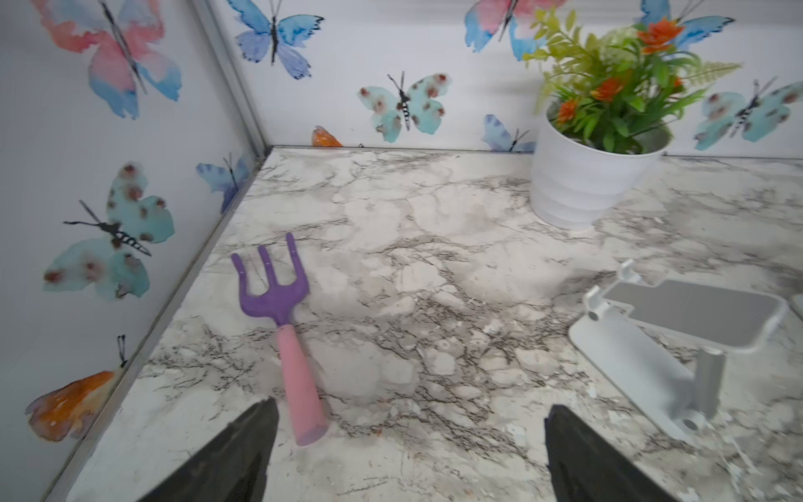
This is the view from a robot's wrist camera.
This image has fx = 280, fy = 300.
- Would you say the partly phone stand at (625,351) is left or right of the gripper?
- Looks like right.
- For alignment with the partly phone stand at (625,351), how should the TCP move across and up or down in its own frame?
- It's 21.8 centimeters right and 11.6 centimeters down in the gripper's frame.
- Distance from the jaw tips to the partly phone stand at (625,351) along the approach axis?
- 14.6 centimeters more.
